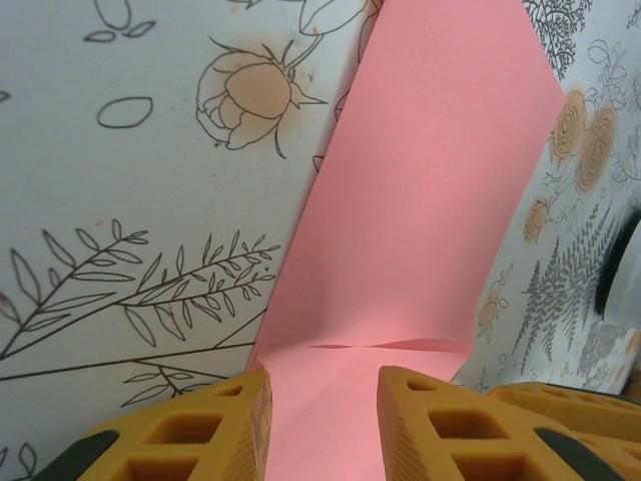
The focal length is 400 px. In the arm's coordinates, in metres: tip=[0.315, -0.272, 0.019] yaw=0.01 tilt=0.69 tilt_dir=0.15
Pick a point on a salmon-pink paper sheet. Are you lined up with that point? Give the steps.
Salmon-pink paper sheet: at (455, 100)
Spot straight below the gripper: (302, 369)
Offset right in the image ~ 0.052 m
Offset up in the image ~ 0.063 m
Image right, in the arm's axes = (cos(yaw), sin(yaw)) = (cos(0.01), sin(0.01)) = (1.000, 0.010)
Image up, in the arm's axes = (-sin(yaw), cos(yaw)) = (-0.010, 1.000)
Move = offset right * image right + offset up * image up = 0.052 * (1.000, 0.010) + 0.063 * (-0.010, 1.000) = (0.051, 0.064) m
Goal = tip + move = (0.315, -0.272) + (0.051, 0.064) = (0.366, -0.208) m
Distance to move = sqrt(0.051**2 + 0.064**2) = 0.082 m
Lined up (within 0.02 m)? 0.082 >= 0.02, so no
